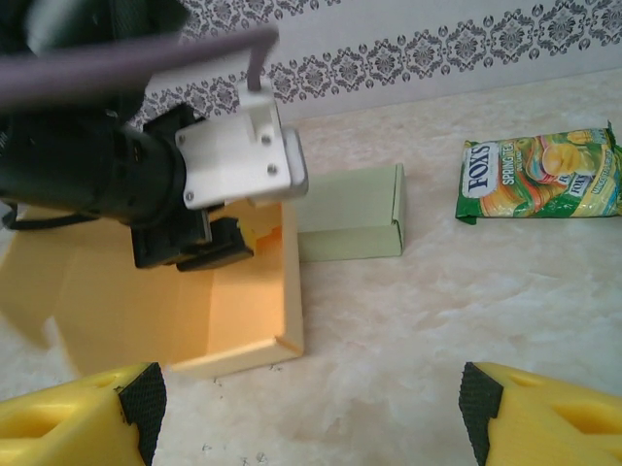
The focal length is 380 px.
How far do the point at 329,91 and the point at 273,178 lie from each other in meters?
0.482

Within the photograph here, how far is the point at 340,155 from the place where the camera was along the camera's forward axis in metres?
0.559

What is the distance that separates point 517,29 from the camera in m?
0.524

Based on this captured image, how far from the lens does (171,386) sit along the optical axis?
338mm

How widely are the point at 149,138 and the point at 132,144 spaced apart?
0.016 meters

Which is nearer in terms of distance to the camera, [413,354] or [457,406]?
[457,406]

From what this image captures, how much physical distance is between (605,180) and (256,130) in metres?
0.318

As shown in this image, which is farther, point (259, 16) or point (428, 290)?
point (259, 16)

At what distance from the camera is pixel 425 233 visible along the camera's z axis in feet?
1.285

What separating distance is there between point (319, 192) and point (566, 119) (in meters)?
0.324

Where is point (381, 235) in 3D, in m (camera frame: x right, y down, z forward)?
(0.066, -0.002, 0.363)

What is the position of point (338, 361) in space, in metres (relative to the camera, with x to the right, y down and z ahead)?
(0.022, 0.101, 0.310)

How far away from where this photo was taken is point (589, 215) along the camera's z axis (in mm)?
338

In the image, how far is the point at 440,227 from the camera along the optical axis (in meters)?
0.391

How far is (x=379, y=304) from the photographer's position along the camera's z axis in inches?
13.46

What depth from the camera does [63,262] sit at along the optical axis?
0.816ft

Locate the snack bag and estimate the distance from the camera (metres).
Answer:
[539, 175], 0.366 metres

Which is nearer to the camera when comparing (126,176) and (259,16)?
(126,176)
